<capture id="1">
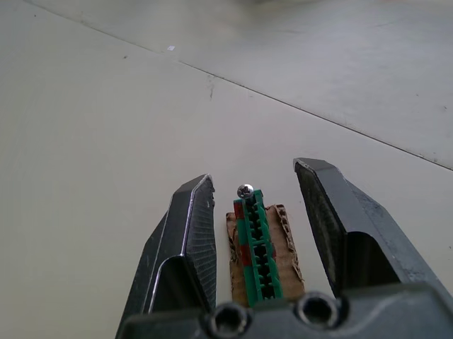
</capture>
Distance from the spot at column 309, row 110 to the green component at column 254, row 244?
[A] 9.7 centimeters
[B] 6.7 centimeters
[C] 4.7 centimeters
[A]
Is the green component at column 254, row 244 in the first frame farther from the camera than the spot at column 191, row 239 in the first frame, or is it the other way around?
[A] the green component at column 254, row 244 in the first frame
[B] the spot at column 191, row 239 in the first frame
[A]
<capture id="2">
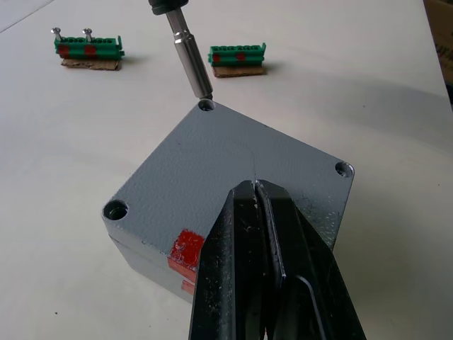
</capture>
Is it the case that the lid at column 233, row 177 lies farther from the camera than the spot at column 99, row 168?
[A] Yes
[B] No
[B]
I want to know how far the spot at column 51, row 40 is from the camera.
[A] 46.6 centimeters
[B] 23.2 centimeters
[B]
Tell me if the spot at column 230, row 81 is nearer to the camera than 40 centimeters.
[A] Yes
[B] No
[A]
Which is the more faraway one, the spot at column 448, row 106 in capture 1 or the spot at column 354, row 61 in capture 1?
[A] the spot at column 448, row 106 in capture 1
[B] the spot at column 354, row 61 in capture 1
[B]
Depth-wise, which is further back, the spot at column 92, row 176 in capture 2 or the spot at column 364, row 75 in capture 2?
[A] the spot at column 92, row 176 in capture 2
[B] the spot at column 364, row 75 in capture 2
[B]
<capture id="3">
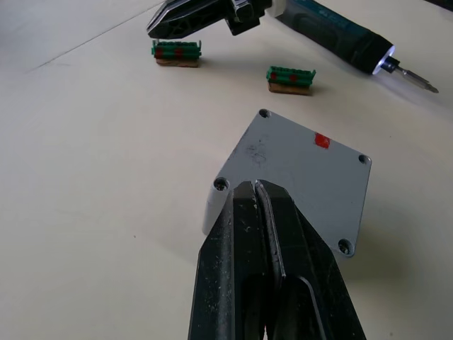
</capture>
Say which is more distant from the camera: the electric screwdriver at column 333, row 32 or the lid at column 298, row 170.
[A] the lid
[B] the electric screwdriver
[B]
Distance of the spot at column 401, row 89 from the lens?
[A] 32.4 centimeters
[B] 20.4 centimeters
[A]
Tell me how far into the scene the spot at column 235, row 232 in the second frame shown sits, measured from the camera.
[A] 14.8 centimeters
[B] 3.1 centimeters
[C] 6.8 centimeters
[C]
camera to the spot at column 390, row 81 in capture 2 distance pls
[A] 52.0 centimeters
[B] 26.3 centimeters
[B]
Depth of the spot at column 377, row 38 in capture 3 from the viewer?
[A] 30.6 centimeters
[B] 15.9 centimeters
[A]
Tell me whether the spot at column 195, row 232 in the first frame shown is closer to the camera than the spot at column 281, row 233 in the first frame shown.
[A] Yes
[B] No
[A]
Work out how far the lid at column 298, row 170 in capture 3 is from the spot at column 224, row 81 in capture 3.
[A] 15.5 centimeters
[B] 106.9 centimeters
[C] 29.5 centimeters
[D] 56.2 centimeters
[A]
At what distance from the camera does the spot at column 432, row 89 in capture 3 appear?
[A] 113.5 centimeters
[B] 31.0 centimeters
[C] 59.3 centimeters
[B]
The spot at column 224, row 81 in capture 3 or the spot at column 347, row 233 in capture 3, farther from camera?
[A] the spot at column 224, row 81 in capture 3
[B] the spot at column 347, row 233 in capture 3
[A]
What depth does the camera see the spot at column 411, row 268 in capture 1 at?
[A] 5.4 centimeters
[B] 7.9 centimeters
[A]
